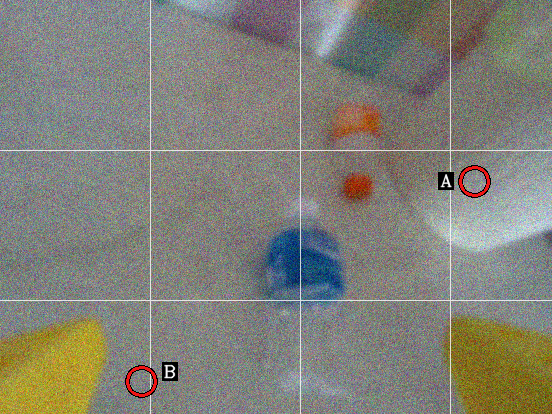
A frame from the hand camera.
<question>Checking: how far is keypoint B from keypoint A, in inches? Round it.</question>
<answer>15 inches</answer>
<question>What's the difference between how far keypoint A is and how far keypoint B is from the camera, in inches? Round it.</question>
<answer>6 inches</answer>
